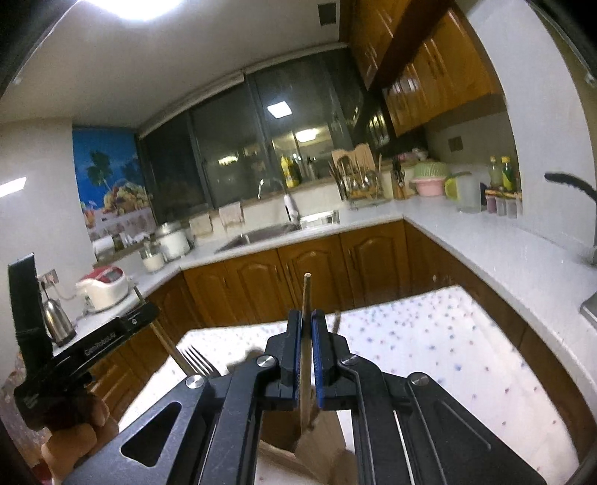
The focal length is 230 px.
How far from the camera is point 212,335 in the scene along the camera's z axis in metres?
0.583

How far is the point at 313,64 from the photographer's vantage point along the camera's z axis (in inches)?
57.12

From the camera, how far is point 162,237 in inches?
61.30

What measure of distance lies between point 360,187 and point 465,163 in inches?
28.51

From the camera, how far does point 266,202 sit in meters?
1.723

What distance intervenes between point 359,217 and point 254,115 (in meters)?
1.294

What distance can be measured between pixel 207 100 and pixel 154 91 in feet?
1.772

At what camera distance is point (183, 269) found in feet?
4.562

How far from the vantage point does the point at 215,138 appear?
177.2cm

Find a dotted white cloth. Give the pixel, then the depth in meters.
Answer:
(447, 335), 0.350 meters

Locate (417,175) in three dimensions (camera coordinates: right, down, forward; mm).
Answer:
(771, -542, 1351)

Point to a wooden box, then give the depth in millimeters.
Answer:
(320, 437), 159 millimeters

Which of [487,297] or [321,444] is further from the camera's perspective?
[487,297]

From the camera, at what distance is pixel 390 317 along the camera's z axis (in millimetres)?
467

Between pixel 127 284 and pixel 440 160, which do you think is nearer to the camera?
pixel 127 284

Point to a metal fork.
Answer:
(197, 360)

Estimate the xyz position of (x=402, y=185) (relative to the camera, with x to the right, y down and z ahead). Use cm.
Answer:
(66.1, -47.2, 138.0)

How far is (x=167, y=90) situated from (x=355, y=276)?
6.991 feet

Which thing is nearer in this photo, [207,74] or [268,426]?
[268,426]

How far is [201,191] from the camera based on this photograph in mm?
1943
